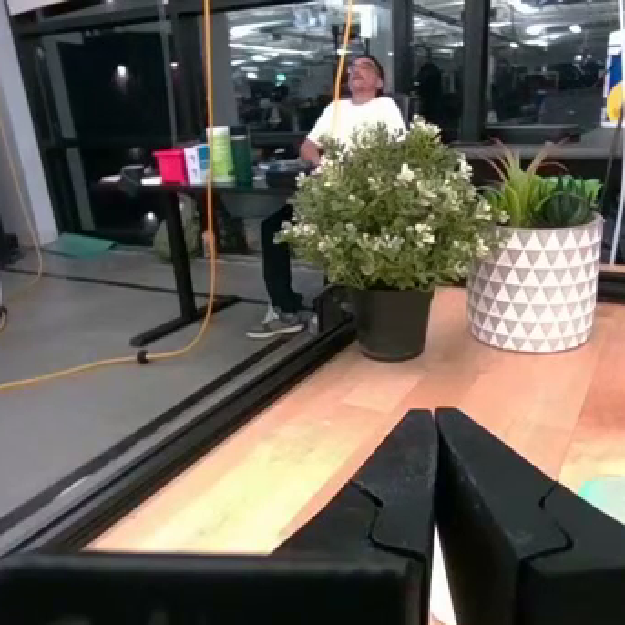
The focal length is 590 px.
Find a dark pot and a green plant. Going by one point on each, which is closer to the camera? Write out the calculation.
Dark pot: at (392, 310), depth ≈ 53.8 cm
Green plant: at (392, 217), depth ≈ 48.4 cm
Depths: 48.4 < 53.8
Closer to the camera: green plant
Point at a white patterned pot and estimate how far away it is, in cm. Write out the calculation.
Position in the image: (534, 279)
Edges: (527, 350), (538, 228)
Span in the image = sqrt((538 - 527)^2 + (350 - 228)^2) = 122 px
Physical span ≈ 11.7 cm
Depth = focal length * physical span / span in the image = 590 * 11.7 / 122 = 56.6 cm
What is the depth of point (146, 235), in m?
4.34
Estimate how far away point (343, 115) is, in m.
2.70
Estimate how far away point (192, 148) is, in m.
2.29
